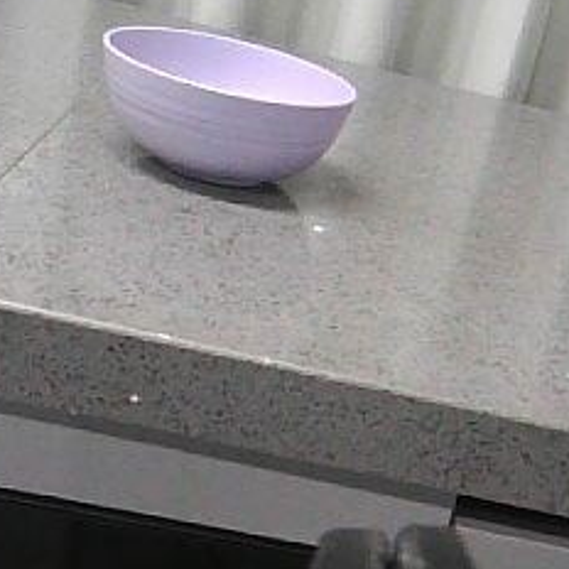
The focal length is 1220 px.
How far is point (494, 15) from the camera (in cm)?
108.2
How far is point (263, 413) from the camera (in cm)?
47.9
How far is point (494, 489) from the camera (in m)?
0.49
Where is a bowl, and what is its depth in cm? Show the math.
Location: (226, 109)
Edge pixels: (106, 80), (334, 137)
Apparent size = √((334 − 106)² + (137 − 80)²) = 235 px
Actual size ≈ 12.0 cm
Depth = focal length × actual size ÷ apparent size = 1220 × 12.0 ÷ 235 = 62.3 cm
